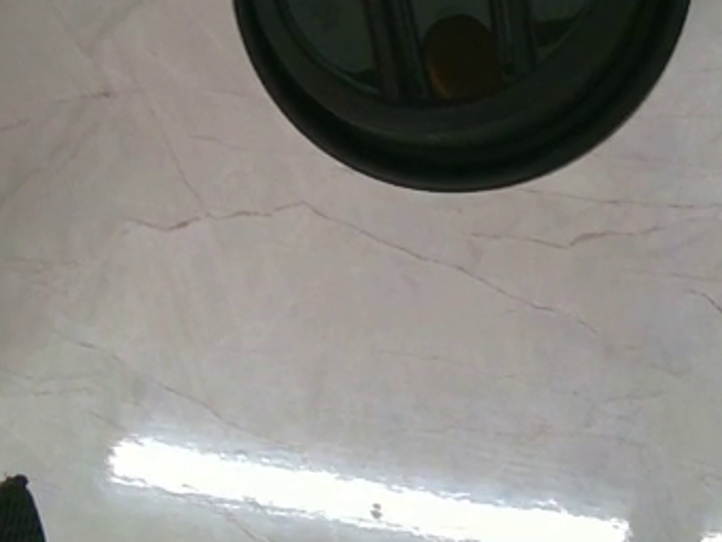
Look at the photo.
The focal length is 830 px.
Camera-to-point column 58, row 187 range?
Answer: 31.2 cm
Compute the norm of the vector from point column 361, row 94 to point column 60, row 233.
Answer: 20.0 cm
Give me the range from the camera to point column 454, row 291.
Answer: 27.2 cm
